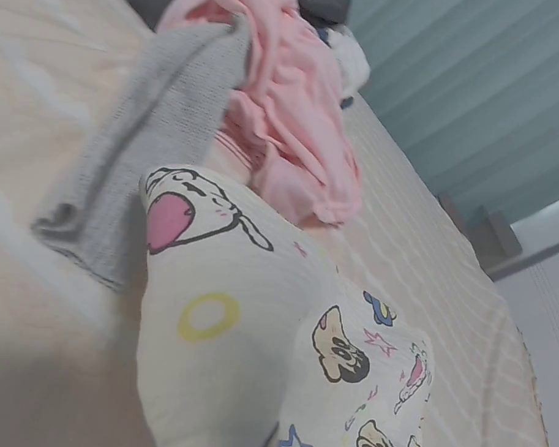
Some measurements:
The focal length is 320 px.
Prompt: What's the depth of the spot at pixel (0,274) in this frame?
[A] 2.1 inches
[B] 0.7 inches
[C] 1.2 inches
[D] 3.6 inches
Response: D

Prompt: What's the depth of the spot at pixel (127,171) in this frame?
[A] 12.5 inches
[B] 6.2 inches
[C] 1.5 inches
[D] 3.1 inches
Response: B

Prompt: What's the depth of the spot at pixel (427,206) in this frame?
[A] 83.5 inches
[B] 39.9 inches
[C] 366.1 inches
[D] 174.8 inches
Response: B

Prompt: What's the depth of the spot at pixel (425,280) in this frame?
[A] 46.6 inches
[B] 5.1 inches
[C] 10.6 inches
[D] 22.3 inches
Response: D

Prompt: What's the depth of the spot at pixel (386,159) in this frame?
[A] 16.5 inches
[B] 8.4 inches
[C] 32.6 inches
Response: C

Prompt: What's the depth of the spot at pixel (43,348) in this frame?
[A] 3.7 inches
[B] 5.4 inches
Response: A

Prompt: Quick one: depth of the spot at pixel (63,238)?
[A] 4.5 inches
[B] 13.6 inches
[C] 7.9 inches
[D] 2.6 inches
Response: A

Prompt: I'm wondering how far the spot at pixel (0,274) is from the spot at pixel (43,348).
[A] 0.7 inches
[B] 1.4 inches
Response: B

